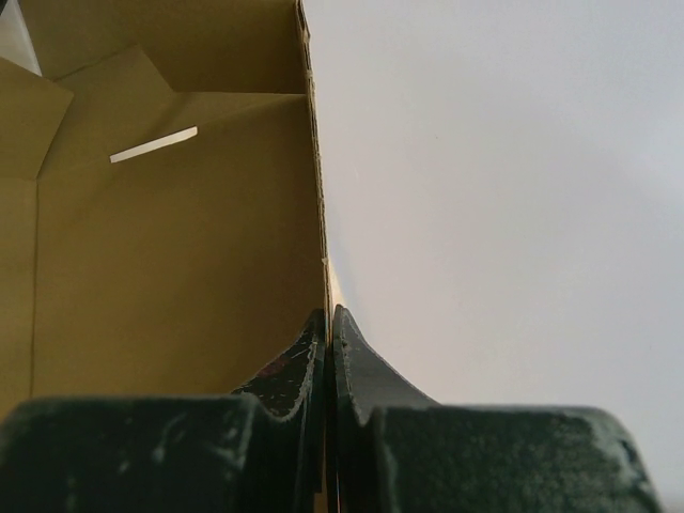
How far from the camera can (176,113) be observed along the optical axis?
0.738 ft

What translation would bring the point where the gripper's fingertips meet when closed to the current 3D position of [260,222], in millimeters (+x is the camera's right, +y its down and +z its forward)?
(-36, -38, 53)

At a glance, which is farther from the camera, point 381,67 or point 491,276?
point 491,276

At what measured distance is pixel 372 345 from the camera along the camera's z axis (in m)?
0.683

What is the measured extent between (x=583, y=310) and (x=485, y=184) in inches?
8.51

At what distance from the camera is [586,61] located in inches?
17.55

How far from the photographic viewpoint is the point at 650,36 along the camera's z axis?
1.384ft

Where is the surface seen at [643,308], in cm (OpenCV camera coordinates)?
(38.5, 6.2, 52.8)

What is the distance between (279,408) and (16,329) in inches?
8.70

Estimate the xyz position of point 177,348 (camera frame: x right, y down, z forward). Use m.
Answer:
(-0.079, 0.043, 0.202)

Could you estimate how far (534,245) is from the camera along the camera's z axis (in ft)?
1.772

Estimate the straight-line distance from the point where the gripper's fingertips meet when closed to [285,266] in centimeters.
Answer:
5.3

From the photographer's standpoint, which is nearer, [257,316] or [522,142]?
[257,316]

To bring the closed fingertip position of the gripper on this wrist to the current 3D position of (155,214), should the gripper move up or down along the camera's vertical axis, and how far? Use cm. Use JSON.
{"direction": "up", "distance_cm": 4.4}

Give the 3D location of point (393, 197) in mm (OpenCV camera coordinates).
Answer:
(71, -86, 572)

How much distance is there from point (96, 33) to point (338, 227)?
0.411 meters

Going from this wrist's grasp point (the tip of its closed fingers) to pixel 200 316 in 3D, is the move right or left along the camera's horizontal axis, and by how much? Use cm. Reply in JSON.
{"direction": "left", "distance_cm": 6.5}

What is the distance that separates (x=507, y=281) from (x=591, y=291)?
10.4cm

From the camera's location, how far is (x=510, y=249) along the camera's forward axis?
0.552 meters

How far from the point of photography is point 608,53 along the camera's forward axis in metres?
0.438

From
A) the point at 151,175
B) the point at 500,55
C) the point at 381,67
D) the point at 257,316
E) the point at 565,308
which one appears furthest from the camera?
the point at 565,308

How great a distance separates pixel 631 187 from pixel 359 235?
33.9 centimetres

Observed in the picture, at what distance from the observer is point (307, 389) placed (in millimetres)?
81

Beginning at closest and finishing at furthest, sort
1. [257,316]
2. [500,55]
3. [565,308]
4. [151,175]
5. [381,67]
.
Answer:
1. [257,316]
2. [151,175]
3. [500,55]
4. [381,67]
5. [565,308]

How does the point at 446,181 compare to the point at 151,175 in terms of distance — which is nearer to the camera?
the point at 151,175

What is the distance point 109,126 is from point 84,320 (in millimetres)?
108

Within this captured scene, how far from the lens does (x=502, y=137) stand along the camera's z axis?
50.1 cm
